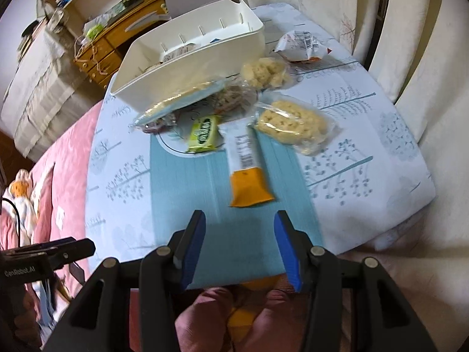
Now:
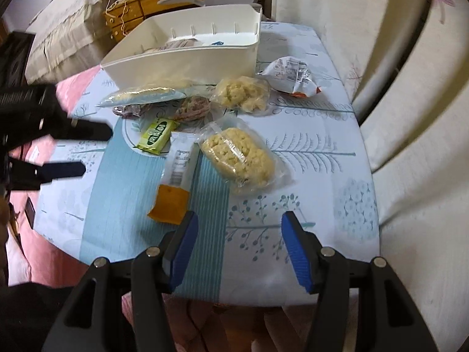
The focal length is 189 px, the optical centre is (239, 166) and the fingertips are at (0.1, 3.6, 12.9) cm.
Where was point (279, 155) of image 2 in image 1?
[322, 112]
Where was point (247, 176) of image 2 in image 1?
[310, 134]
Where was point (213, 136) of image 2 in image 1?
[264, 113]
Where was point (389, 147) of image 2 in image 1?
[401, 76]
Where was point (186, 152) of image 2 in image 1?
[245, 135]
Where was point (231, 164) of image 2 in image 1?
[293, 130]
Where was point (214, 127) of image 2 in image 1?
[261, 105]
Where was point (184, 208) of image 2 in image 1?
[265, 184]
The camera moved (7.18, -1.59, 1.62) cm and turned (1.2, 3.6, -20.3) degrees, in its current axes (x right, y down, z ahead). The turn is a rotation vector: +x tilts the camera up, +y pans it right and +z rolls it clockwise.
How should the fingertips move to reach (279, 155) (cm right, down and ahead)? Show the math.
Same point in image 1: (322, 112)
Lens distortion: too large to triangulate
Depth by eye ≈ 24.7 cm
Right of the camera ≈ 5.3 cm
Down from the camera ≈ -1.3 cm
Offset = (right, down, depth) - fingertips = (5.3, -1.3, 24.7) - (0.1, 3.6, 12.9) = (5.2, -4.9, 11.8) cm
Is that point where the fingertips would close? no
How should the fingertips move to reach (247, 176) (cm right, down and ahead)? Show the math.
Same point in image 1: (310, 134)
Lens distortion: too large to triangulate
Depth by eye ≈ 20.8 cm
Right of the camera = (x - centre x) * depth / focal length = (247 - 239) * 20.8 / 189 = 0.9 cm
Down from the camera = (y - centre y) * depth / focal length = (176 - 166) * 20.8 / 189 = 1.1 cm
Offset = (right, down, depth) - fingertips = (0.9, 1.1, 20.8) - (0.1, 3.6, 12.9) = (0.8, -2.5, 7.9) cm
Is that point where the fingertips would close? no
